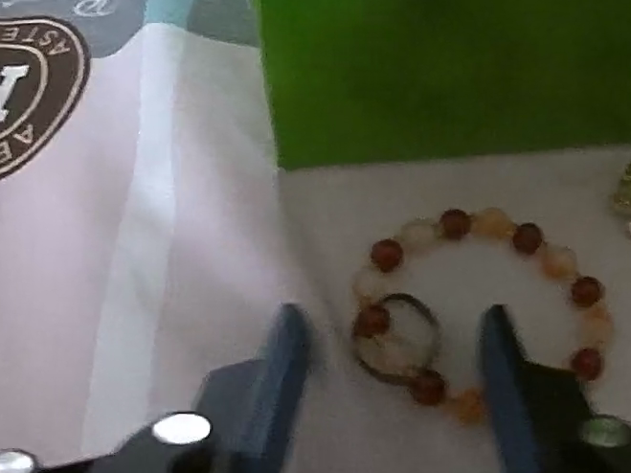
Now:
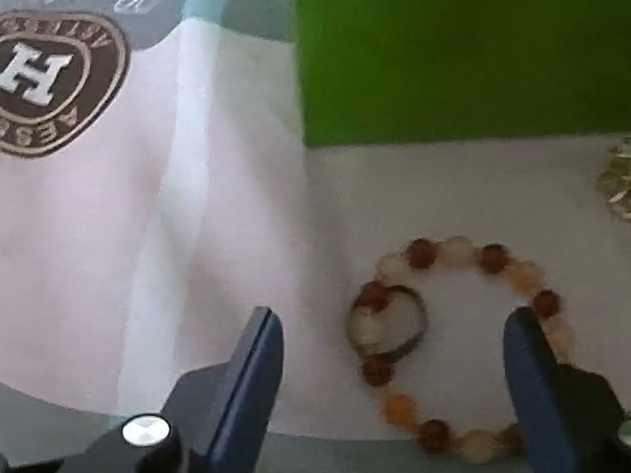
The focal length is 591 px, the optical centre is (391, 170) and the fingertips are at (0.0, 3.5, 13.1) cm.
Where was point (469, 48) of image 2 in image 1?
[464, 56]
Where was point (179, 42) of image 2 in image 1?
[142, 49]
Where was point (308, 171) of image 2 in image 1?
[283, 197]
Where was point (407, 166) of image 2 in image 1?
[393, 188]
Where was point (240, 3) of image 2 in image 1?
[208, 4]
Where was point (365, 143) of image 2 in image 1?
[346, 163]
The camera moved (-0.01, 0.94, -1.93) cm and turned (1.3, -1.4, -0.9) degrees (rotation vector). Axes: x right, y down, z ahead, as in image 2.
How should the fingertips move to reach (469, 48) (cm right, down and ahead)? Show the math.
In image 1: (464, 56)
Lens distortion: small
With the camera's turn undone = (464, 56) rotated by (-1.3, 1.4, 0.9) degrees = (480, 71)
Parallax in y = 71 − 48 = 23 px
Pixels from centre = 71 − 170 = -99 px
Depth = (focal length × move down − pixels from centre × move ahead) ÷ parallax = (591 × 0.94 − (-99) × (-1.93)) ÷ 23 = (555.54 − 191.07) ÷ 23 = 364.47 ÷ 23 = 15.8 cm
Right of the camera ≈ 2.2 cm
Down from the camera ≈ -3.4 cm
From the fingertips = (right, down, depth) − fingertips = (2.2, -3.4, 15.8) − (0.0, 3.5, 13.1) = (2.2, -6.9, 2.7) cm
Is that point where the fingertips would close? no
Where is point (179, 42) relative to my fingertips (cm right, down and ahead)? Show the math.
In image 1: (142, 49)
Lens distortion: significant, but it mostly cancels in the depth
With the camera's turn undone = (142, 49) rotated by (-1.3, 1.4, 0.9) degrees = (162, 60)
Parallax in y = 60 − 42 = 18 px
Pixels from centre = 60 − 170 = -110 px
Depth = (focal length × move down − pixels from centre × move ahead) ÷ parallax = (591 × 0.94 − (-110) × (-1.93)) ÷ 18 = (555.54 − 212.3) ÷ 18 = 343.24 ÷ 18 = 19.1 cm
Right of the camera ≈ -7.3 cm
Down from the camera ≈ -4.4 cm
From the fingertips = (right, down, depth) − fingertips = (-7.3, -4.4, 19.1) − (0.0, 3.5, 13.1) = (-7.3, -7.9, 6.0) cm
Is that point where the fingertips would close? no
